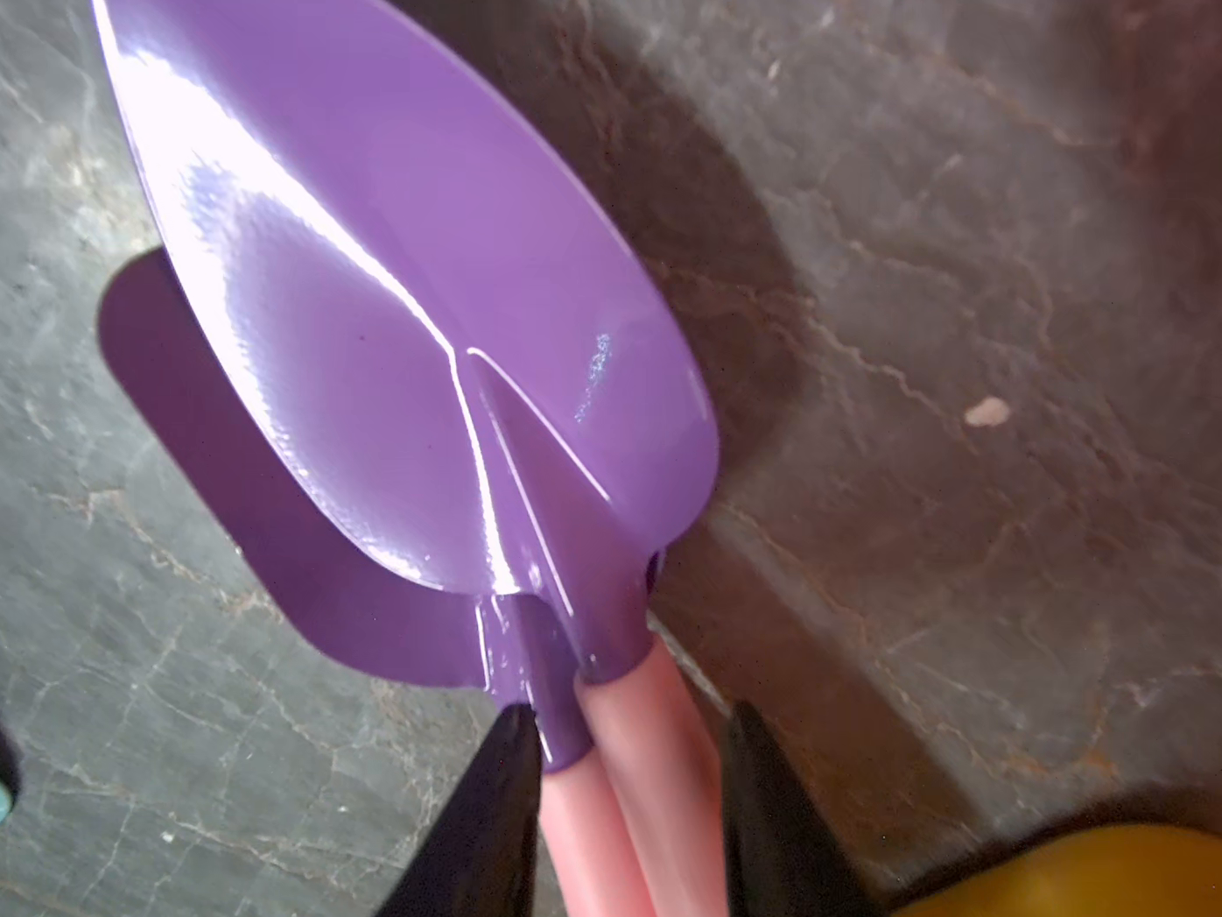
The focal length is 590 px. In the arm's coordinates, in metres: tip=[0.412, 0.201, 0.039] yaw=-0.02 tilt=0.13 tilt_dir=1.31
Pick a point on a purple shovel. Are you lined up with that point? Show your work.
Purple shovel: at (438, 323)
Where the gripper would land: (626, 732)
Error right in the image ≈ -0.028 m
Error up in the image ≈ 0.060 m
Image right, in the arm's axes = (cos(yaw), sin(yaw)) = (cos(-0.02), sin(-0.02)) = (1.000, -0.020)
Image up, in the arm's axes = (-sin(yaw), cos(yaw)) = (0.020, 1.000)
Move = error right × image right + error up × image up = -0.028 × (1.000, -0.020) + 0.060 × (0.020, 1.000) = (-0.027, 0.061) m
New position = tip + move = (0.412, 0.201) + (-0.027, 0.061) = (0.385, 0.262) m
Distance to move = √((-0.027)² + 0.061²) = 0.067 m
Lined up (within 0.02 m)? 0.067 ≥ 0.02, so no
